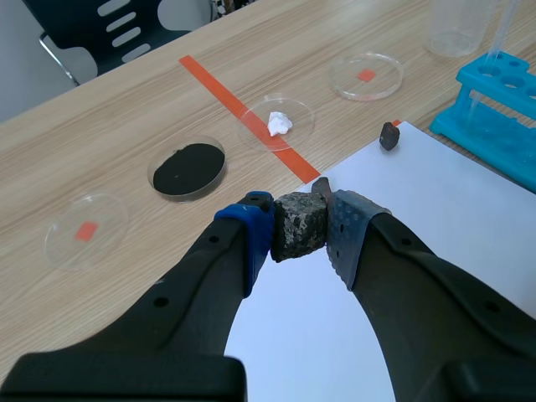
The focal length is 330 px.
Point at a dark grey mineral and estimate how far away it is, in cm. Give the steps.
Position in the image: (297, 229)
Opposite edges: (298, 192), (298, 257)
Size in the image = 257 - 192 = 65 px
Physical size ~ 2.9 cm
Depth = focal length * physical size / size in the image = 330 * 2.9 / 65 = 14.7 cm
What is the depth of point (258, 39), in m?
0.514
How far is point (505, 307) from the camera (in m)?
0.075
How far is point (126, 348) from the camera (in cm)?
6.5
